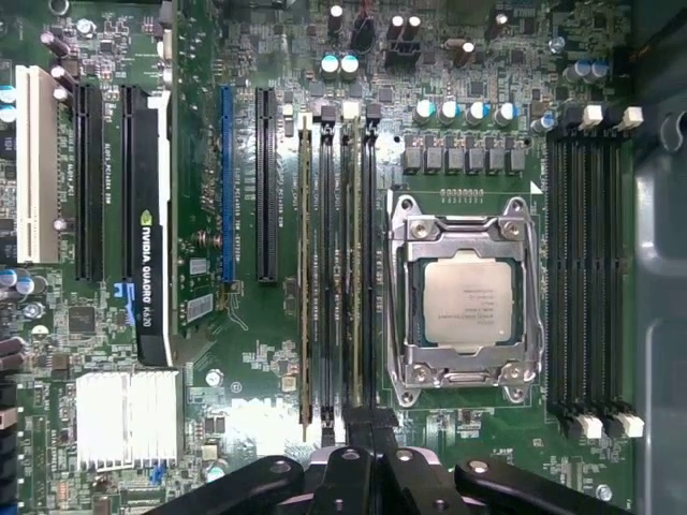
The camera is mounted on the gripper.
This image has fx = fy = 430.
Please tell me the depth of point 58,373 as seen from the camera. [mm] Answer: 197 millimeters
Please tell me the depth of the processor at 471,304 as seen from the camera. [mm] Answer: 204 millimeters
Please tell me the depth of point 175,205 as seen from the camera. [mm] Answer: 133 millimeters
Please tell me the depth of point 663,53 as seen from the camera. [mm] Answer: 196 millimeters
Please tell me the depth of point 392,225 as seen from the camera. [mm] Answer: 206 millimeters
